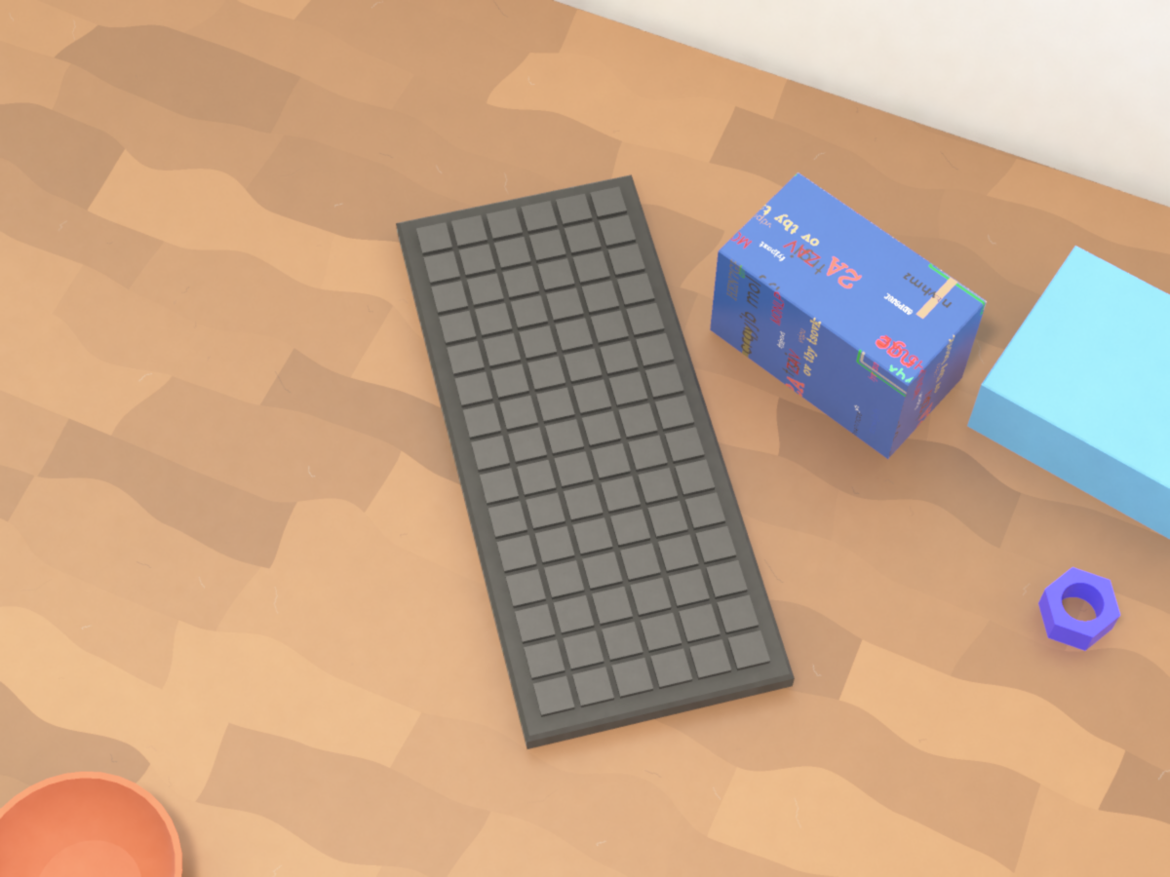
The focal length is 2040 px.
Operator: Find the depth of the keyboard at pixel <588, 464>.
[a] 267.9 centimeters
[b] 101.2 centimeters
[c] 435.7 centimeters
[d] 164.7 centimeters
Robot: b
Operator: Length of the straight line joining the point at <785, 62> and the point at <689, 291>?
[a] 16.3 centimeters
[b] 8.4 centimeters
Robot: a
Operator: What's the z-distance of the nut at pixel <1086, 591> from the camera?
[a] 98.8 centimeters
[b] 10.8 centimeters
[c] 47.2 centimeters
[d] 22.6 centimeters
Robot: a
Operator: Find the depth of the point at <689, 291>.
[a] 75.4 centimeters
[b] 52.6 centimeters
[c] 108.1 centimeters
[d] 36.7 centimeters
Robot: c
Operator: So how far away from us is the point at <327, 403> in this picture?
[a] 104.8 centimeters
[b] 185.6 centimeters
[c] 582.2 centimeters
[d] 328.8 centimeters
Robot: a
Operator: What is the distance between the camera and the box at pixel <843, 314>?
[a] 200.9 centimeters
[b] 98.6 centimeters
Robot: b
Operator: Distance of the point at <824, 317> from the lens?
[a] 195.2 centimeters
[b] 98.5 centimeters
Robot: b
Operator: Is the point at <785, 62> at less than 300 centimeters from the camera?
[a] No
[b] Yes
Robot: b
